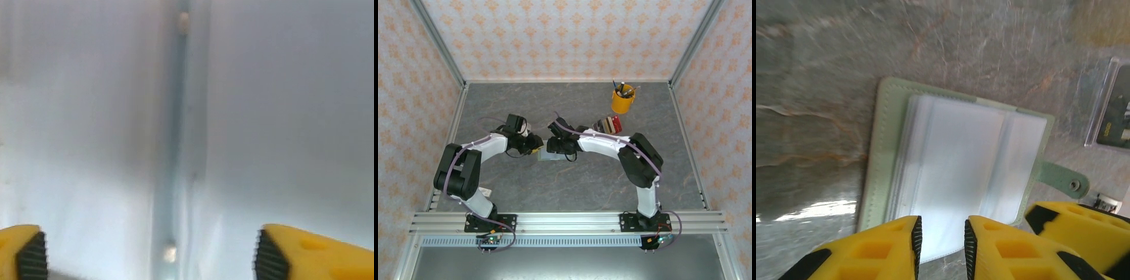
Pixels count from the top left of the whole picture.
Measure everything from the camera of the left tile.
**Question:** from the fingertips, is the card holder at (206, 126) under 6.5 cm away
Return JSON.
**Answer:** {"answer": true}

